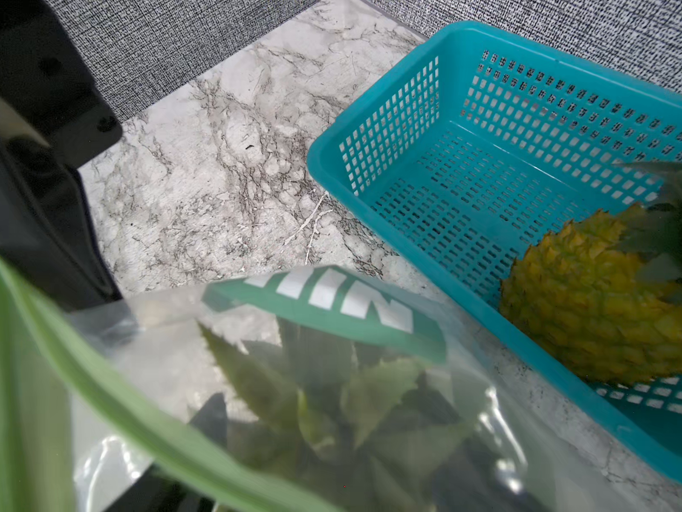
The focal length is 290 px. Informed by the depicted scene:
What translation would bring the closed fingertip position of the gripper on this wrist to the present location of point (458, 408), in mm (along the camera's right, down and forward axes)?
(107, 77, 165)

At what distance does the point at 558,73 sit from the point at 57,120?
16.07 inches

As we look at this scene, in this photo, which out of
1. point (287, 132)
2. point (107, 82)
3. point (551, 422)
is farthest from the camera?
point (107, 82)

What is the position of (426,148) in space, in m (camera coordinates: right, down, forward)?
(0.118, -0.142, 0.406)

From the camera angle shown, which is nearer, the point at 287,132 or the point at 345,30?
the point at 287,132

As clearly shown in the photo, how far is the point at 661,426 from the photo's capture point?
205mm

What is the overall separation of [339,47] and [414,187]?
33.5cm

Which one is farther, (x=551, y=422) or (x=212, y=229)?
(x=212, y=229)

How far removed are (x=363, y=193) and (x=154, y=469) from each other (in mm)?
344

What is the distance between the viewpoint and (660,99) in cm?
26.4

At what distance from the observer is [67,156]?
0.105m

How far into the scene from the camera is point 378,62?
501 mm

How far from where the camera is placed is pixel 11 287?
0.200ft

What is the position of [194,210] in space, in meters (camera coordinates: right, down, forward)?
(-0.222, -0.064, 0.420)

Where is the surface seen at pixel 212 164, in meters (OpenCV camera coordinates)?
(-0.212, -0.140, 0.453)

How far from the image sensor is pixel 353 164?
33.9 cm

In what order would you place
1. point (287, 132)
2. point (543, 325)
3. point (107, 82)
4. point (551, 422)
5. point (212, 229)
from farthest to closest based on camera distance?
point (107, 82) → point (287, 132) → point (212, 229) → point (551, 422) → point (543, 325)

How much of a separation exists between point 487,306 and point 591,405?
2.97 inches

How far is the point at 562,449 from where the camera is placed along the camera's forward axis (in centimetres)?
26.3

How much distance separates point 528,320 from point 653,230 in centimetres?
10.7

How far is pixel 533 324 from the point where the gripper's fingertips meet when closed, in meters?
0.208

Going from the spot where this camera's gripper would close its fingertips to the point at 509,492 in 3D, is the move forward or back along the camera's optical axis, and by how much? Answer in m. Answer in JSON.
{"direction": "back", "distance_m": 0.033}

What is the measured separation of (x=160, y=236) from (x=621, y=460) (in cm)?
55.9

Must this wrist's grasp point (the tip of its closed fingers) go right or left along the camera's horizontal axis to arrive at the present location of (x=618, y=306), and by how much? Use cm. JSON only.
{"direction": "right", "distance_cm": 16.5}

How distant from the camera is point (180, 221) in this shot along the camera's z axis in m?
0.414

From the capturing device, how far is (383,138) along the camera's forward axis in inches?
13.91

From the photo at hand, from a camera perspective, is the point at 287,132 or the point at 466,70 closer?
the point at 466,70
